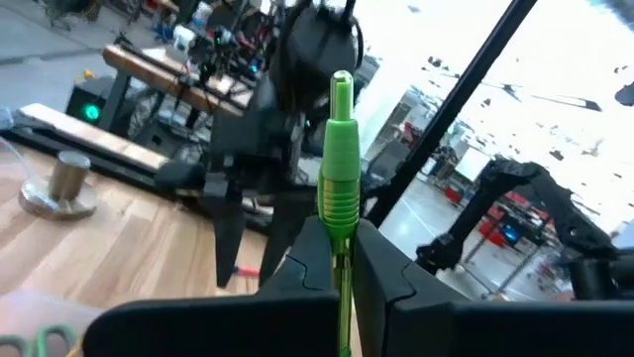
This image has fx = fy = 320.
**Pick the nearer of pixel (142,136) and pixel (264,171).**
Pixel (264,171).

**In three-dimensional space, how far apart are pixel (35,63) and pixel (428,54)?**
Approximately 4.60 m.

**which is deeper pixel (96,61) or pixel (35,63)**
Pixel (96,61).

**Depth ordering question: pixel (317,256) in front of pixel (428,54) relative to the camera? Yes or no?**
Yes.

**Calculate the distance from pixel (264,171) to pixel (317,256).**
Approximately 0.21 m.

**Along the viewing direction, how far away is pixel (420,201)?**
Approximately 5.17 m.

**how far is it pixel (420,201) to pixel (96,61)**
Approximately 4.86 m.

